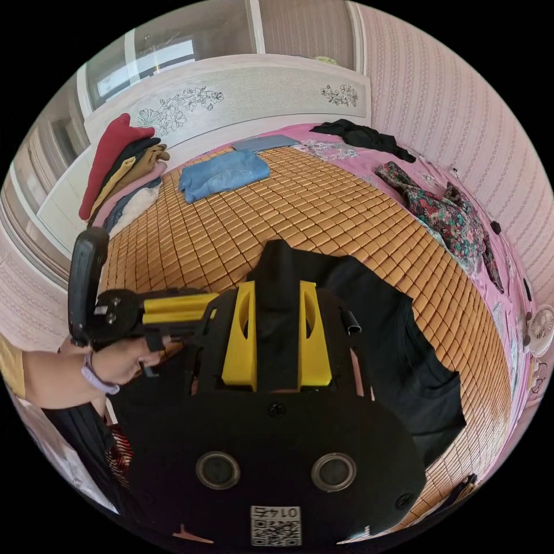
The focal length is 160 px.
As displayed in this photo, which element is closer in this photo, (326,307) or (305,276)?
(326,307)

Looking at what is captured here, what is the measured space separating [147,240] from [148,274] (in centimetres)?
12.4

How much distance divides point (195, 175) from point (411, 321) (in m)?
0.603

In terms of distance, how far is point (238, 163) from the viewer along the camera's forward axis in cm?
38.6

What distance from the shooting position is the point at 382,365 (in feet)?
0.576

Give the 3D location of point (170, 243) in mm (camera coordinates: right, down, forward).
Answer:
(-238, -85, 306)

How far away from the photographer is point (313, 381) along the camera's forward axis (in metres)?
0.057

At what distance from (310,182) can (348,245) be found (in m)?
0.231

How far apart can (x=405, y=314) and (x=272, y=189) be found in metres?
0.392

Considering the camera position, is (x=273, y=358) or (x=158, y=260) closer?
(x=273, y=358)

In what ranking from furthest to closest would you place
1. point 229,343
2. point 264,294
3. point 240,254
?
point 240,254
point 264,294
point 229,343

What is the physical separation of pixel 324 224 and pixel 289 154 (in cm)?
41.5

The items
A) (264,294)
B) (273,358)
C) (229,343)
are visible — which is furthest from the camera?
(264,294)

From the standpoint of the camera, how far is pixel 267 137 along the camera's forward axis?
0.597 metres

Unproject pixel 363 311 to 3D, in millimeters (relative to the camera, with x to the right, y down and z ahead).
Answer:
(122, 43, 208)

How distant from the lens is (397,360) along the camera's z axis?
0.176 metres

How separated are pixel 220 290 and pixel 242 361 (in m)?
0.200

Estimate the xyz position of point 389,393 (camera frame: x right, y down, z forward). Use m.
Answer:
(0.152, 0.152, 0.156)

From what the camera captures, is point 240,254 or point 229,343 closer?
point 229,343

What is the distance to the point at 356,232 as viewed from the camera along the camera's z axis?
0.288 m

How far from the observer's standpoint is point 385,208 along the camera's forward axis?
1.074ft

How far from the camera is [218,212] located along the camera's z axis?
341 mm

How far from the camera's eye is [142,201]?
0.355 meters
